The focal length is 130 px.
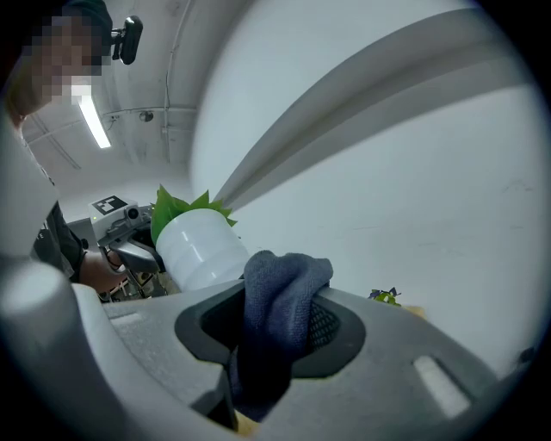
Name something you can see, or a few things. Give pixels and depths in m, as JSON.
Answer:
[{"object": "cloth", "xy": [281, 288], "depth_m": 0.080}]

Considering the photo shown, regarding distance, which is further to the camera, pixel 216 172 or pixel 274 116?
pixel 216 172

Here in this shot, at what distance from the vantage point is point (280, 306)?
76 mm

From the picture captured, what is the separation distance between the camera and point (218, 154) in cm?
87.1

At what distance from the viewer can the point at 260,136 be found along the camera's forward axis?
0.469m

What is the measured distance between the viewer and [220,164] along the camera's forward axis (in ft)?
2.803

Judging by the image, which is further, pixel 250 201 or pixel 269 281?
pixel 250 201

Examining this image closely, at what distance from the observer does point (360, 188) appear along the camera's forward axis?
1.245 feet

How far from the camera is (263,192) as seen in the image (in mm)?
797

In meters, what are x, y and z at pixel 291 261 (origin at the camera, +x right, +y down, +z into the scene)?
(0.012, 0.031, 0.086)

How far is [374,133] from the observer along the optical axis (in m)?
0.302

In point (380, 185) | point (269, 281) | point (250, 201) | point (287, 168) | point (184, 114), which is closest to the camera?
point (269, 281)

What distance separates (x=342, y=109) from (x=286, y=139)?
0.259m

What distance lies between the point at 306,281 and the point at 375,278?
0.492 metres

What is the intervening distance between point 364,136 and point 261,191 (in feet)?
2.019

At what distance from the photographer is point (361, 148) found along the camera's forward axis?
34.6 cm

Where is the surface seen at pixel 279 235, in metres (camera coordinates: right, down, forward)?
(0.031, 0.111, 0.754)

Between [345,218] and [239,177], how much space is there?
66.4cm
